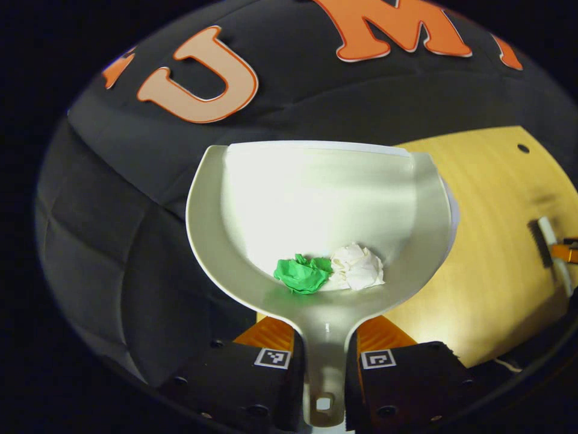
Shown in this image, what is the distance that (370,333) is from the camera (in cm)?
8.2

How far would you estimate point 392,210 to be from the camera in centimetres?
15.0

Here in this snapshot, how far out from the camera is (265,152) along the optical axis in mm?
160

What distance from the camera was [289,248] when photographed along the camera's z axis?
0.159 metres

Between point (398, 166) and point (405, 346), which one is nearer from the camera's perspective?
point (405, 346)

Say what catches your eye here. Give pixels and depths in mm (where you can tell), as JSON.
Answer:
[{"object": "white paper ball", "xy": [357, 267]}, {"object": "green paper ball", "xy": [302, 274]}, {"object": "dustpan", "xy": [323, 205], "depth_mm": 160}, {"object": "desktop", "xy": [497, 271]}]

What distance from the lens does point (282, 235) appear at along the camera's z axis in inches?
6.36

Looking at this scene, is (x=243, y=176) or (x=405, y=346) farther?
(x=243, y=176)

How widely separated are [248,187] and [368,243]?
11.9 cm

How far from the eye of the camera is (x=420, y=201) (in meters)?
0.140

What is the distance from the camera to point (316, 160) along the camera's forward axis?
0.155m

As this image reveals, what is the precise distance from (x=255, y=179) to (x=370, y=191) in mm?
103

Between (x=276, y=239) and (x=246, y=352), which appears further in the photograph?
(x=276, y=239)

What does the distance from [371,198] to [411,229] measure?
0.049m

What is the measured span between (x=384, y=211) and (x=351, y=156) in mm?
62

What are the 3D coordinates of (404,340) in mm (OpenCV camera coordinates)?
(58, 76, 67)

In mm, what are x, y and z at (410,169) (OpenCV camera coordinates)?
(110, -52, 145)

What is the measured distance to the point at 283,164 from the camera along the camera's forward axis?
6.34 inches
